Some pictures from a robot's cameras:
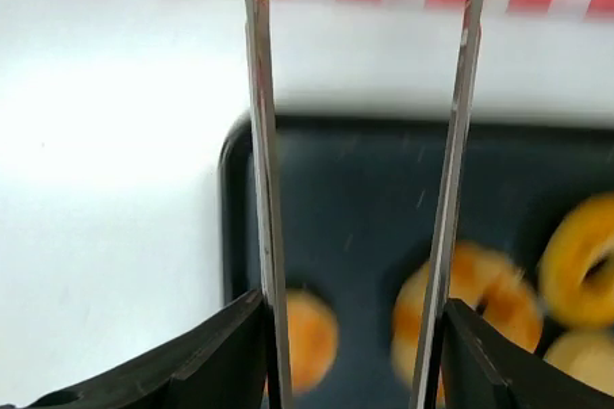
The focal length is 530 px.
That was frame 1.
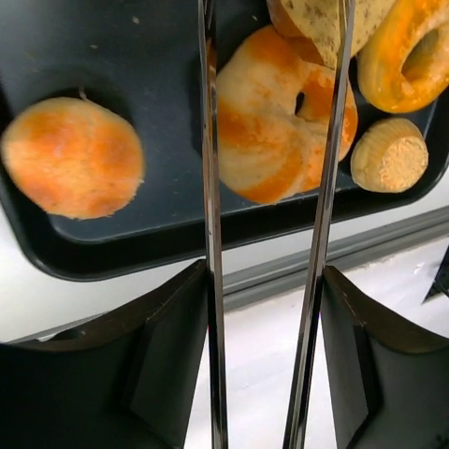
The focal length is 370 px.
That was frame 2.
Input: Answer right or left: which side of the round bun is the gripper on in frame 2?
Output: right
